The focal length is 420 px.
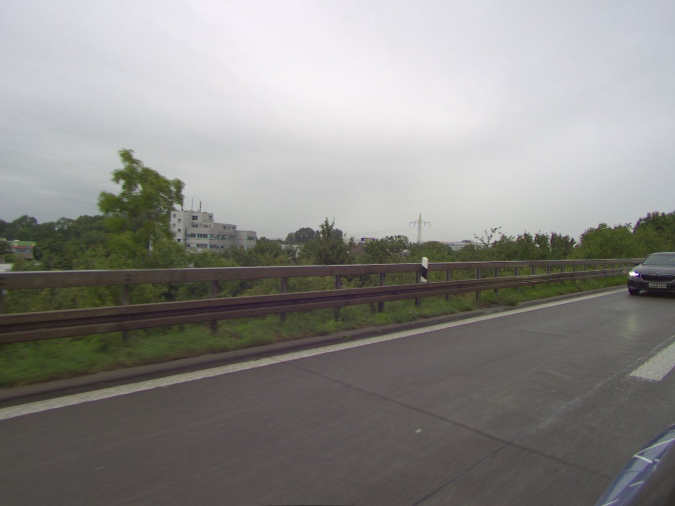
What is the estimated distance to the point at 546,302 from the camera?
12.2 metres

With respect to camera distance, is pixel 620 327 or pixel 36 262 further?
pixel 36 262

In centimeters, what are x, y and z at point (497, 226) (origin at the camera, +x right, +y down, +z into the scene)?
(1089, -174, 2942)

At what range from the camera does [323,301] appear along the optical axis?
291 inches

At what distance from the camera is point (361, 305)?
910 cm

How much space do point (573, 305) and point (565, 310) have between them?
3.59ft

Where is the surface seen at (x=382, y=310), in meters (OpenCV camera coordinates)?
(0.95, 1.19, 9.12)

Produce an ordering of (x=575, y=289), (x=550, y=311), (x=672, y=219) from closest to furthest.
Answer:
(x=550, y=311) < (x=575, y=289) < (x=672, y=219)

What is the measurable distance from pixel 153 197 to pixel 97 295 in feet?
7.48

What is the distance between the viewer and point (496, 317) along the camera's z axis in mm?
9395

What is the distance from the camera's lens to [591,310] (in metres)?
10.8

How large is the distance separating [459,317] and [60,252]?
2028 centimetres

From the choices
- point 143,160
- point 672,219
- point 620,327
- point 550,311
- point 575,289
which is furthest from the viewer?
point 672,219

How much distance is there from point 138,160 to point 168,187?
1.22m

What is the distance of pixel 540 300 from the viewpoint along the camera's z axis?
12674 millimetres

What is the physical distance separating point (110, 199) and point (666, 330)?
11.7m

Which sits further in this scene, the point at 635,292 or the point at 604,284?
the point at 604,284

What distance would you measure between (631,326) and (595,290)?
832 cm

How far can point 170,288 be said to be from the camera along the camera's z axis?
9280mm

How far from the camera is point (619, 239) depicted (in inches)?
1559

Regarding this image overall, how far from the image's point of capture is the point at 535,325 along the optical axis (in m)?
8.52

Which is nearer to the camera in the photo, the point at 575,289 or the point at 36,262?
the point at 575,289

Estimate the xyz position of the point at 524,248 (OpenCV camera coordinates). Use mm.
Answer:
(15656, -347, 36425)
